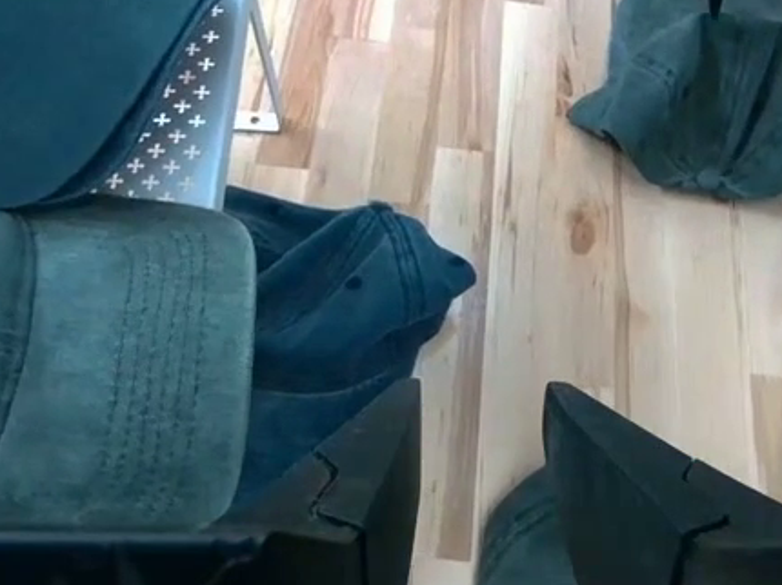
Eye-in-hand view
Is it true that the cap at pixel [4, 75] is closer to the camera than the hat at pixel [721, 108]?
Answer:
yes
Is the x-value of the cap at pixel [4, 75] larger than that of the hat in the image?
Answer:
no
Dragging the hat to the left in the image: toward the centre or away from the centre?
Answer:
toward the centre
